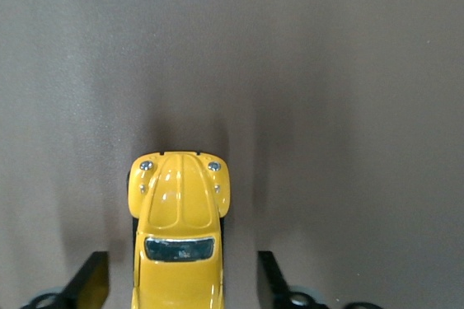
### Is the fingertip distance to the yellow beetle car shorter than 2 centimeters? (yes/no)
No

